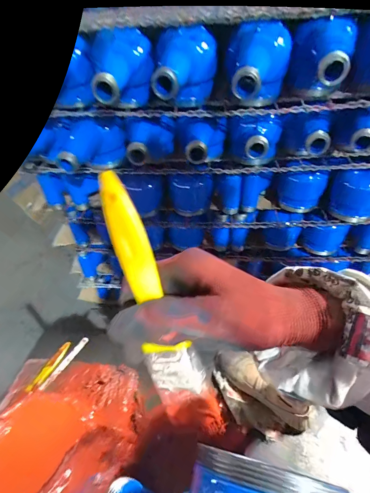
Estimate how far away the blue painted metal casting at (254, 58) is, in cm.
32.9
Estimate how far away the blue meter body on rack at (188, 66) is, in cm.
33.5
